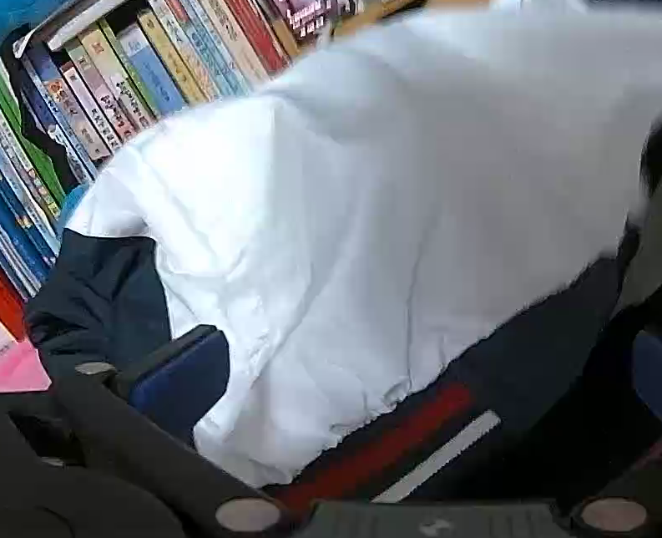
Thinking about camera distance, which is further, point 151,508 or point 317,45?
point 317,45

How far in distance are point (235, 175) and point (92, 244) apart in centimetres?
8.5

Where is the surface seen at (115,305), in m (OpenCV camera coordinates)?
(-0.096, 0.018, 0.267)

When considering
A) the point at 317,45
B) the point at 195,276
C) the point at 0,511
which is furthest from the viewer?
the point at 317,45

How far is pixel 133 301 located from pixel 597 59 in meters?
0.229

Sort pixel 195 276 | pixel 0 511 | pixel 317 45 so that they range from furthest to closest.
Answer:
pixel 317 45 > pixel 195 276 > pixel 0 511

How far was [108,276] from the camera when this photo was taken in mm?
273

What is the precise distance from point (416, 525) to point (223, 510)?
22 millimetres

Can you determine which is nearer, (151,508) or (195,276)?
(151,508)

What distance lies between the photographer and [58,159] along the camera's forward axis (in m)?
0.569

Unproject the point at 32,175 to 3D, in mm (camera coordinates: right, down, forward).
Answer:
(-297, -82, 562)

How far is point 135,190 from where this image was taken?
0.865 feet

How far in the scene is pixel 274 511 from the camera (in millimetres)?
68

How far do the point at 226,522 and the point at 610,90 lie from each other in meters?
0.236

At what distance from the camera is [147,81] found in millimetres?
616

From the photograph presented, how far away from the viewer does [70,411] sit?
0.089m

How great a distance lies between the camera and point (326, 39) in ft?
1.889

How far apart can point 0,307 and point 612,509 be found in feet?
2.021

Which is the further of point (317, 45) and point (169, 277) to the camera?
point (317, 45)

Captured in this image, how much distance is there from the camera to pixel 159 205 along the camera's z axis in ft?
0.849

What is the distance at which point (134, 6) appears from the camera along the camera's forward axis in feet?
1.899

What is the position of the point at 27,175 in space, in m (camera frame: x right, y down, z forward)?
(-0.302, -0.081, 0.561)

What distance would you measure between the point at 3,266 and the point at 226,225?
425mm
